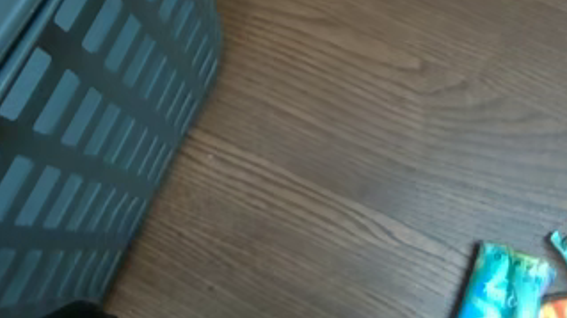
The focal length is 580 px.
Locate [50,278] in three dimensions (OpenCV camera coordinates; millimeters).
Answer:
(-111, 58, 309)

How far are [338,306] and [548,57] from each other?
25.0 centimetres

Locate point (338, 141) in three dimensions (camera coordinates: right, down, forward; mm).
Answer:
(43, -13, 436)

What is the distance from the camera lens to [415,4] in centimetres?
45.0

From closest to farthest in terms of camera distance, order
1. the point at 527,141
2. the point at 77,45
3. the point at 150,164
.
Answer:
the point at 77,45 → the point at 150,164 → the point at 527,141

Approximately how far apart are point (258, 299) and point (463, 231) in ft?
0.505

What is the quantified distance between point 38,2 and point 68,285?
203mm

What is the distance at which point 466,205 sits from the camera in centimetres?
41.3

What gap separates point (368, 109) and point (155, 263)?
0.624 ft

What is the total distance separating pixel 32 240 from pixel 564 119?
1.172ft

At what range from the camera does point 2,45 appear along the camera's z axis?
0.556 ft

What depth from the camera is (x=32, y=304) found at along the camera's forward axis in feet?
0.995

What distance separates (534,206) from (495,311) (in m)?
0.088

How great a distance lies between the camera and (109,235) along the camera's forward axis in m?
0.362

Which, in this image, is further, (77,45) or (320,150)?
(320,150)

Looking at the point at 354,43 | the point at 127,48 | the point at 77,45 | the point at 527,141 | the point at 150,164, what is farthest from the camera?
the point at 354,43

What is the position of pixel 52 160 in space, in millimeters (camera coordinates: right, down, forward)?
(-92, 0, 255)

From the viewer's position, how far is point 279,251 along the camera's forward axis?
425mm

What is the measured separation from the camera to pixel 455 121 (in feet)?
1.398

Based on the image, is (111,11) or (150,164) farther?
(150,164)

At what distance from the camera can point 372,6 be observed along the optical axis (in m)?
0.454

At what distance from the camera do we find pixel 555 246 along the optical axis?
0.394 meters

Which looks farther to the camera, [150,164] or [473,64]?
[473,64]
